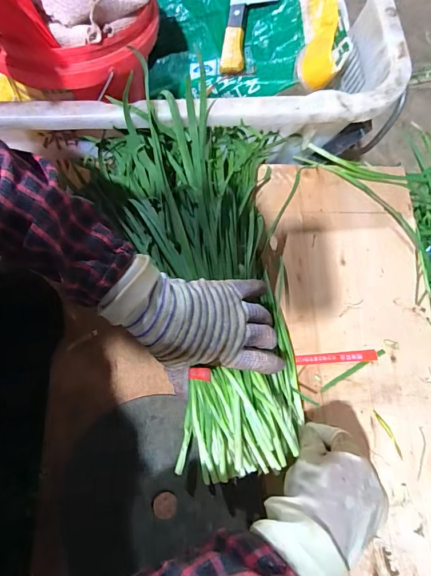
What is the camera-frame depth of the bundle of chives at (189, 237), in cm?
38.5
